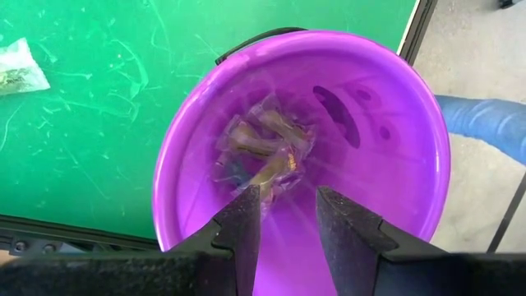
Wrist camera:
Query: What is the depth value of the purple bowl at x=386, y=107?
Result: 16.7 centimeters.
Query: Estimate the sideways and vertical offset of the purple bowl at x=386, y=107 from the gripper's line of sight.
Result: Right: 6.6 centimeters; up: 2.4 centimeters.
